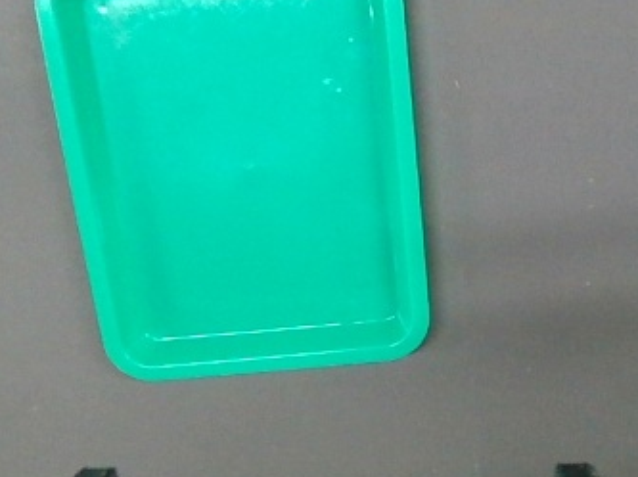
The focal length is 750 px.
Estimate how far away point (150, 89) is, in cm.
57.1
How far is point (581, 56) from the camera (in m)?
0.57
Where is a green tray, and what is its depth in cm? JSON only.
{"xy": [230, 77], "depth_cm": 56.9}
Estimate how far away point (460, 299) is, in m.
0.62
